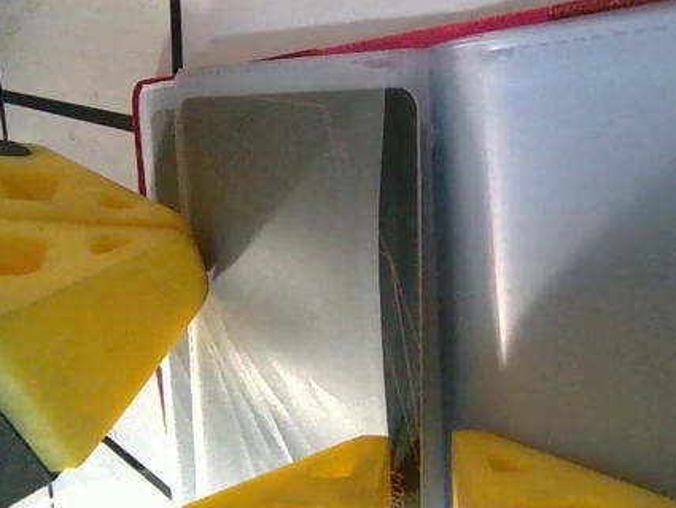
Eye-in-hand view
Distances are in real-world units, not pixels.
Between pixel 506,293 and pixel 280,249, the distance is 1.7 in.
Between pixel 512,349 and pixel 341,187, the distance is 1.4 in.
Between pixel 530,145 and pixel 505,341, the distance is 1.0 in.
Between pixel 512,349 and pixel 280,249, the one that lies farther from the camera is pixel 280,249.
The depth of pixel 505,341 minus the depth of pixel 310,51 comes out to -0.9 in.
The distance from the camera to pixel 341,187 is 3.7 in.
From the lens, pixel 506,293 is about 3.1 in away.
